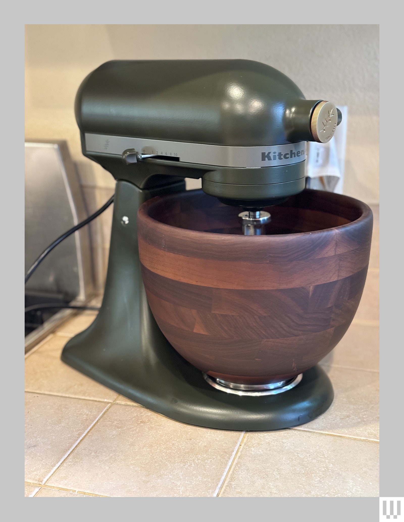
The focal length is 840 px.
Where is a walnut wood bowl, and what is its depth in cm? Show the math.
Location: (254, 281)
Endpoints: (144, 283), (365, 277)
Size in pixels = √((365 − 144)² + (283 − 277)²) = 221 px
Actual size ≈ 20.2 cm
Distance from the camera = focal length × actual size ÷ size in pixels = 840 × 20.2 ÷ 221 = 76.8 cm
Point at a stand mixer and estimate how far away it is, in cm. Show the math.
Location: (236, 182)
Endpoints: (197, 60), (207, 425)
Size in pixels = √((207 − 197)² + (425 − 60)²) = 365 px
Actual size ≈ 36.1 cm
Distance from the camera = focal length × actual size ÷ size in pixels = 840 × 36.1 ÷ 365 = 83.1 cm
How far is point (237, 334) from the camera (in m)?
0.768
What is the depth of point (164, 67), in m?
0.829
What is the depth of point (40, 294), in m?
1.135
